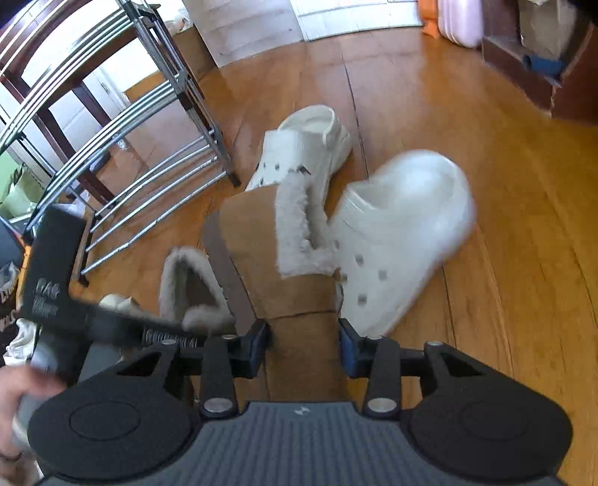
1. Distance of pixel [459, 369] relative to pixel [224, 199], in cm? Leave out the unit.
48.4
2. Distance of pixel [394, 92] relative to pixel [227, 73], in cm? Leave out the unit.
87.7
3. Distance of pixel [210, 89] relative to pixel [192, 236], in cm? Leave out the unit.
85.7
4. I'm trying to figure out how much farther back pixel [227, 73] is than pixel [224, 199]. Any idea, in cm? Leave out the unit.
54.6
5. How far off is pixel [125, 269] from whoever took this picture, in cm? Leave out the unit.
49.3
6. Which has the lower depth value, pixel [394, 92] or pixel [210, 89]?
pixel [394, 92]
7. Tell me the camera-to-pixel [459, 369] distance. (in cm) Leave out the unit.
7.4
